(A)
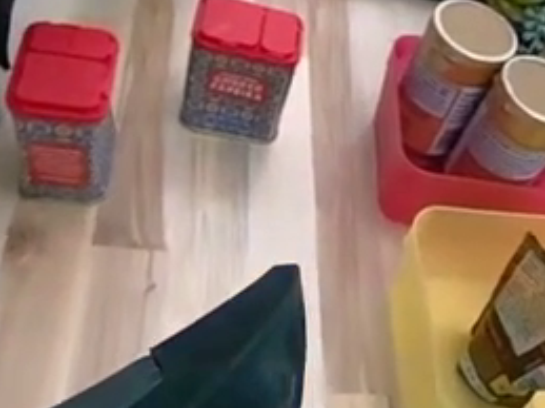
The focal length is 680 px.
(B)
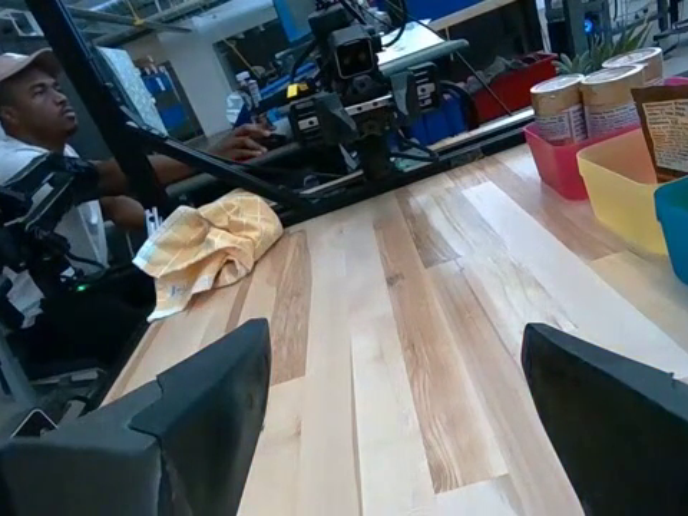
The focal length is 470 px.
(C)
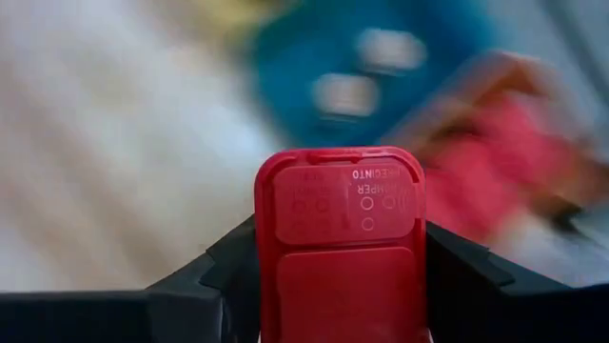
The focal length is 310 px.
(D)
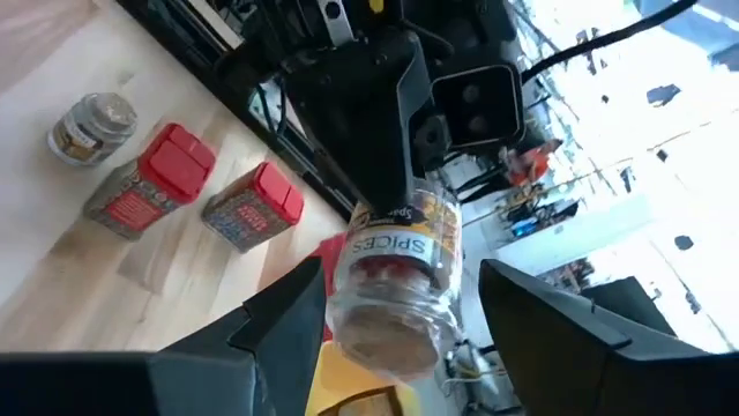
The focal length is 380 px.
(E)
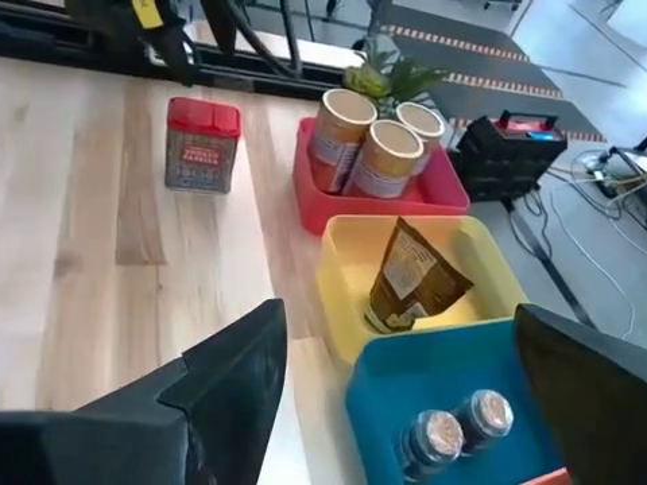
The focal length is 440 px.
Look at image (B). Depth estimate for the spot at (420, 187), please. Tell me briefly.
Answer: The spot at (420, 187) is at a depth of 0.734 meters.
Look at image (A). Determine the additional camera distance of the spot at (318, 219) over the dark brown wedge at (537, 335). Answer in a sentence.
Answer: The spot at (318, 219) is more remote from the camera than the dark brown wedge at (537, 335) by 0.109 meters.
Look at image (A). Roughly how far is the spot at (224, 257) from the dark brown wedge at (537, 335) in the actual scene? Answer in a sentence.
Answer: The distance from the spot at (224, 257) to the dark brown wedge at (537, 335) is 0.194 meters.
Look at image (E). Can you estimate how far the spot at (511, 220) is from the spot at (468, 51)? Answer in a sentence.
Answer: Going straight from the spot at (468, 51) to the spot at (511, 220) covers 1.978 meters.
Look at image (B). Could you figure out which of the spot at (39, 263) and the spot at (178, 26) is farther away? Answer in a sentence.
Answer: Comparing the spot at (39, 263) with the spot at (178, 26), the object at greater depth is the spot at (178, 26).
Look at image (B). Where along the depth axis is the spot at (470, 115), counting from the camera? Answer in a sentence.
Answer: The distance from the camera to the spot at (470, 115) is 2.266 meters.
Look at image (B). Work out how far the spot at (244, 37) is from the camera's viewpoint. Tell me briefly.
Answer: The depth at the spot at (244, 37) is 4.399 meters.
